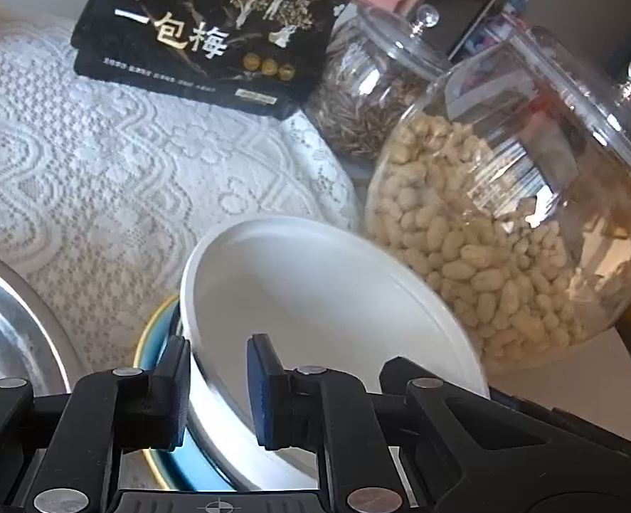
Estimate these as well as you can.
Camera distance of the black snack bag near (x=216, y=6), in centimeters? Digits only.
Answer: 43.9
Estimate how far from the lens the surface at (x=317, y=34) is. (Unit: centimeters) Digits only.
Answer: 51.4
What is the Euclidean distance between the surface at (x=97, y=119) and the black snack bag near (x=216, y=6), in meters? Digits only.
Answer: 0.155
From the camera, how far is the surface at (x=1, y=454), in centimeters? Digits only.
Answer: 7.0
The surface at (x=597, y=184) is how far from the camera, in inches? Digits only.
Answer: 15.0
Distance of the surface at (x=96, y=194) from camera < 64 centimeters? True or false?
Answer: true
